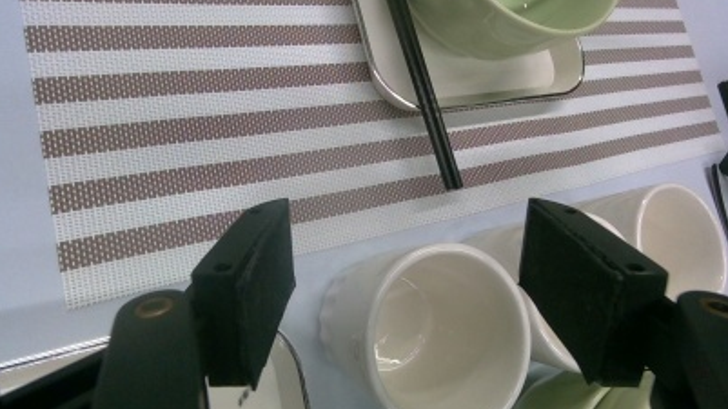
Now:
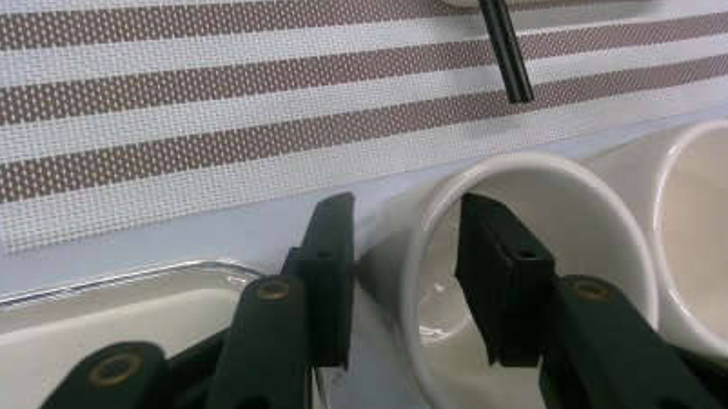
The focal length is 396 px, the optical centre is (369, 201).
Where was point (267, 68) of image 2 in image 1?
[265, 162]
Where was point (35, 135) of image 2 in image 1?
[90, 218]
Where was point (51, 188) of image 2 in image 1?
[102, 258]
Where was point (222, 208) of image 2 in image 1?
hidden
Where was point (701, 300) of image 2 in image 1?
hidden
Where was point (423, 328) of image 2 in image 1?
[384, 359]
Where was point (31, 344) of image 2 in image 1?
hidden
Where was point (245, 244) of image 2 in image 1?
hidden
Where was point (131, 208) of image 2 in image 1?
[161, 272]
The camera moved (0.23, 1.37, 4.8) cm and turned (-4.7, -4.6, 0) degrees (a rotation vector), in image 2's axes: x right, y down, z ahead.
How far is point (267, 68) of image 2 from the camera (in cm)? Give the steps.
In image 1: (265, 162)
Lens distortion: small
Without the rotation = (265, 162) rotated by (4.7, 4.6, 0) degrees = (297, 130)
Parallax in y = 130 - 68 = 62 px
Pixels from centre = 130 - 201 = -71 px
Depth = (focal length * move down - pixels from centre * move ahead) / parallax = (396 * 1.37 - (-71) * 4.8) / 62 = (542.52 - (-340.8)) / 62 = 883.32 / 62 = 14.2 cm
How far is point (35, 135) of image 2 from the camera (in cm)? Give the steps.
In image 1: (90, 218)
Lens distortion: small
Without the rotation = (90, 218) rotated by (4.7, 4.6, 0) degrees = (135, 185)
Parallax in x = 135 - 35 = 100 px
Pixels from centre = 135 - 369 = -234 px
Depth = (focal length * move right - pixels from centre * move ahead) / parallax = (396 * 0.23 - (-234) * 4.8) / 100 = (91.08 - (-1123.2)) / 100 = 1214.28 / 100 = 12.1 cm
